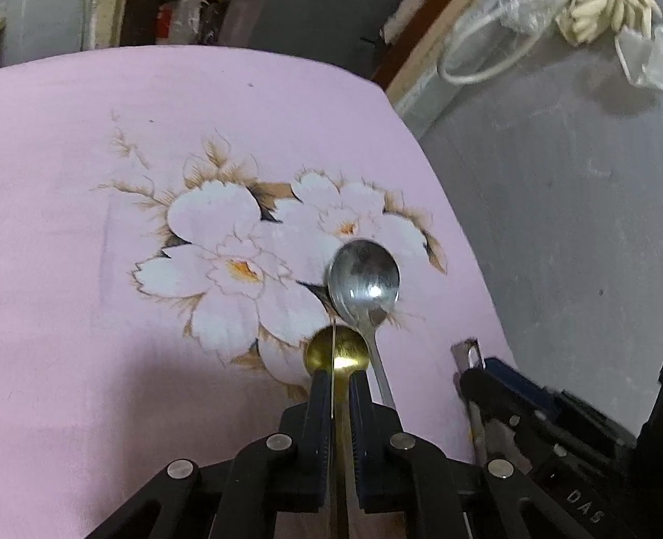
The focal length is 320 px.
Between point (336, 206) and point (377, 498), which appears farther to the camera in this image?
point (336, 206)

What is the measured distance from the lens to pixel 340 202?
19.8 centimetres

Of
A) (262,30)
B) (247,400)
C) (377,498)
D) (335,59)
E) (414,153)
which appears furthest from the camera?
(335,59)

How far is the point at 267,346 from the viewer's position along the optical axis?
5.20 inches

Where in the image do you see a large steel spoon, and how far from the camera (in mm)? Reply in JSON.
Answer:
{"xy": [364, 279], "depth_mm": 156}

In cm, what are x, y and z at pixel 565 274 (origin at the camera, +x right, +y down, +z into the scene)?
(45.4, -0.1, 50.0)

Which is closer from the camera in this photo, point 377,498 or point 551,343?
point 377,498

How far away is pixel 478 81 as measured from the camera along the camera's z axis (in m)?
0.59

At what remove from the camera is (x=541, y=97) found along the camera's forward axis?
49.7 cm

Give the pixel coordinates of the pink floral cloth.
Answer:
(58, 247)

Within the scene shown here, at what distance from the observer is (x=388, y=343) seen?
0.515 ft

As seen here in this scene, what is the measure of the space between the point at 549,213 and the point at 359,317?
0.58 metres

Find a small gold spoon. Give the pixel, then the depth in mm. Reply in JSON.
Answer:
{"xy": [337, 352], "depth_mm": 129}

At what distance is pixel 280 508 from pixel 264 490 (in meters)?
0.01

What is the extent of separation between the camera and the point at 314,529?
3.74 inches

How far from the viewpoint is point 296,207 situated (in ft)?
0.60

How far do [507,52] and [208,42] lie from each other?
1268mm

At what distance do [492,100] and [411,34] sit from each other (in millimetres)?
268

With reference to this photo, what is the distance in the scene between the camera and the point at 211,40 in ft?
3.68

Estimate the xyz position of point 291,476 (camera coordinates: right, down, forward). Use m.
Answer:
(-0.010, 0.050, 0.065)
